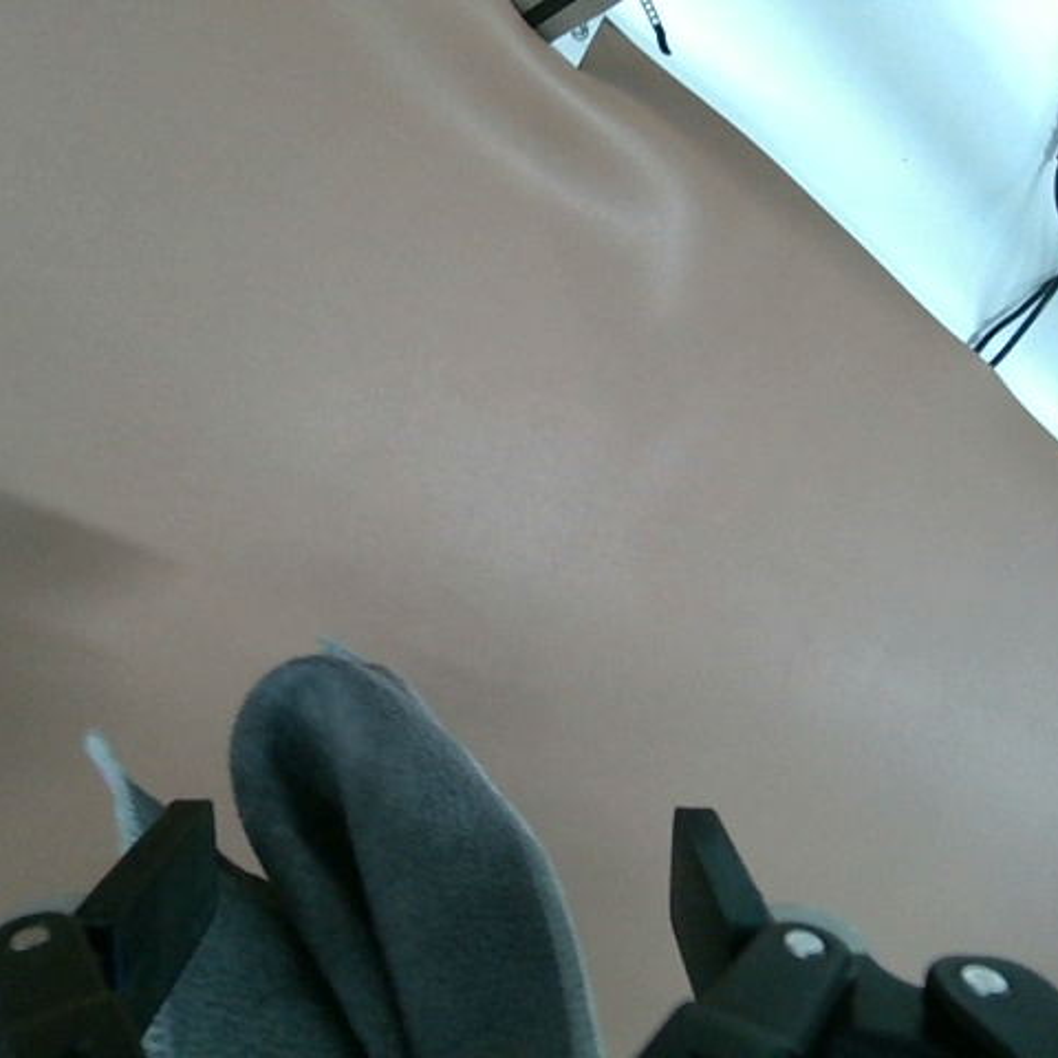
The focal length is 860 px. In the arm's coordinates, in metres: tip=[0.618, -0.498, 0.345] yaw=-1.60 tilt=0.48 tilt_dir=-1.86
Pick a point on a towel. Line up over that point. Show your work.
Towel: at (406, 926)
Going straight down, the gripper lands at: (426, 838)
Offset right in the image ≈ -0.008 m
Offset up in the image ≈ -0.014 m
Image right, in the arm's axes = (cos(yaw), sin(yaw)) = (cos(-1.60), sin(-1.60)) = (-0.029, -1.000)
Image up, in the arm's axes = (-sin(yaw), cos(yaw)) = (1.000, -0.029)
Move = offset right · image right + offset up · image up = -0.008 · (-0.029, -1.000) + (-0.014) · (1.000, -0.029) = (-0.014, 0.008) m
Target = tip + move = (0.618, -0.498) + (-0.014, 0.008) = (0.604, -0.490) m
Distance to move = √((-0.014)² + 0.008²) = 0.016 m
Already lined up (within 0.02 m)? 0.016 < 0.02, so yes
